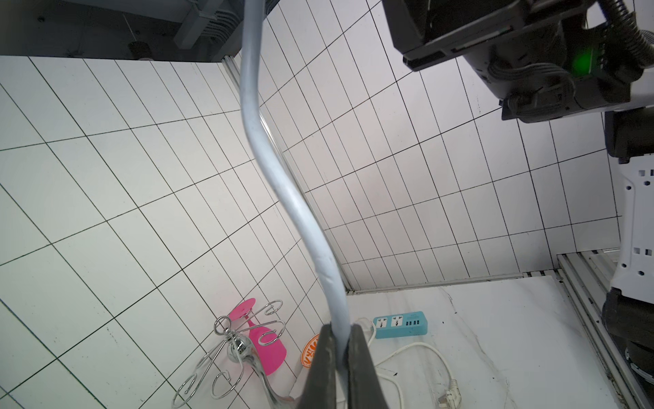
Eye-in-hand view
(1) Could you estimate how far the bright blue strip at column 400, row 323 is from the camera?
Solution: 63.3 centimeters.
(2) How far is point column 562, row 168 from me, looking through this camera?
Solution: 53.5 centimeters.
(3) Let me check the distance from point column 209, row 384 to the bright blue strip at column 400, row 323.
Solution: 48.2 centimeters.
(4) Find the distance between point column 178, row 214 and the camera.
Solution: 54.8 centimeters.
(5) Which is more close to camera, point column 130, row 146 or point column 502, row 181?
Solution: Point column 130, row 146.
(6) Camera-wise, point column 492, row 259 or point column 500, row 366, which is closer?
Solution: Point column 500, row 366.
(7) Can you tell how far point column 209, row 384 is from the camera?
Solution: 52.3 centimeters.
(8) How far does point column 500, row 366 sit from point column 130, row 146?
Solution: 90.0 centimeters.
